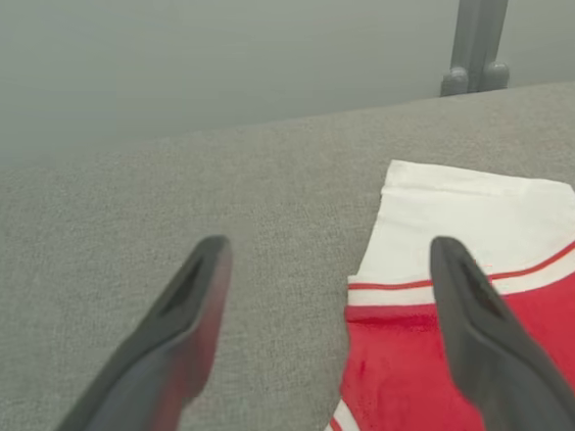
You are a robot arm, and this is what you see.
Operator: I'd like the distance from the camera to the spot at (132, 40). [inches] Leave out the unit.
Robot: 25.2
Operator: how far apart the spot at (440, 65) and the spot at (151, 260)
[inches] Leave out the unit.
Robot: 22.4
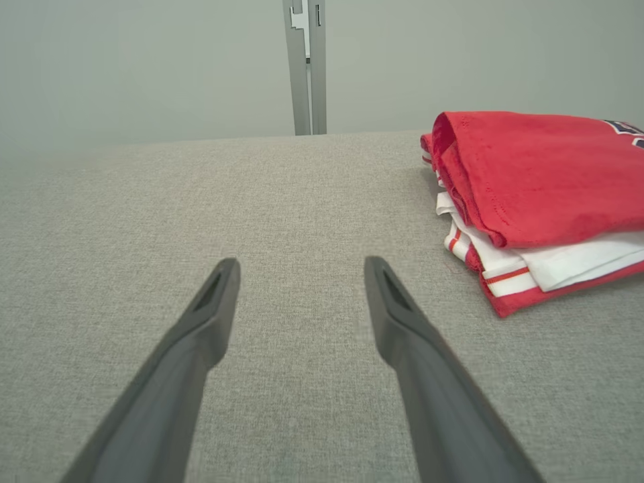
Operator: I'd like the distance from the camera to the spot at (257, 174). [inches] Leave out the unit.
Robot: 14.0
Operator: how far apart the spot at (292, 42) and the spot at (82, 51)
[inches] Leave out the unit.
Robot: 18.0
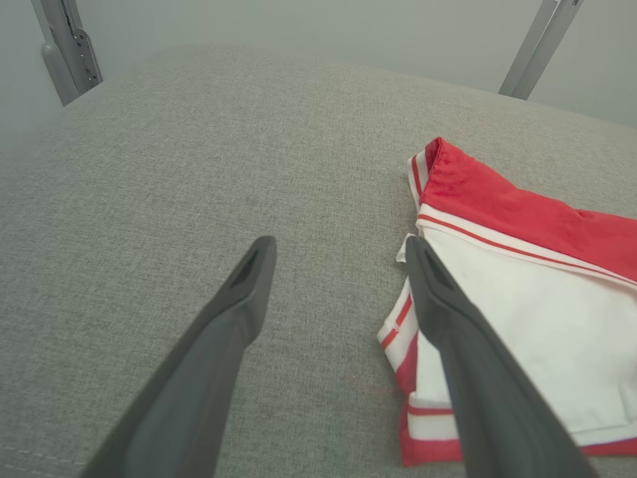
Operator: I'd like the distance from the camera to the spot at (317, 95). [inches] Leave out the unit.
Robot: 12.8
Operator: how far apart the spot at (348, 82) and the spot at (268, 264)
[inches] Leave out the unit.
Robot: 13.0
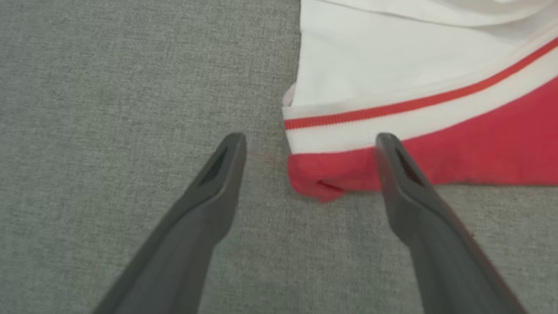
Operator: I'd like the distance from the camera to the spot at (372, 271). [inches] Leave out the unit.
Robot: 4.9
Operator: how far apart the spot at (372, 271) and the spot at (175, 225)
[inches] Leave out the unit.
Robot: 3.2
